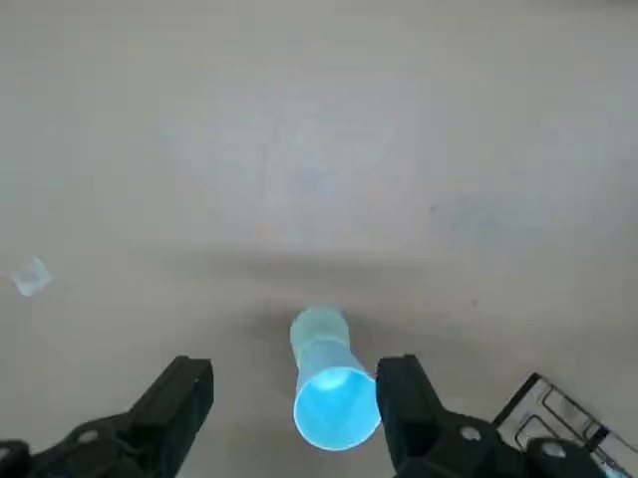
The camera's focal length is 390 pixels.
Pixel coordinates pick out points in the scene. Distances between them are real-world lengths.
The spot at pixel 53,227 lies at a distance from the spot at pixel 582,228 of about 65.5 cm.
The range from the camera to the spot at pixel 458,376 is 50.4 cm.
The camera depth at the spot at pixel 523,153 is 47.9 cm.
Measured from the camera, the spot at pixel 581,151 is 48.4 cm away.
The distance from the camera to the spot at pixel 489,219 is 48.5 cm.
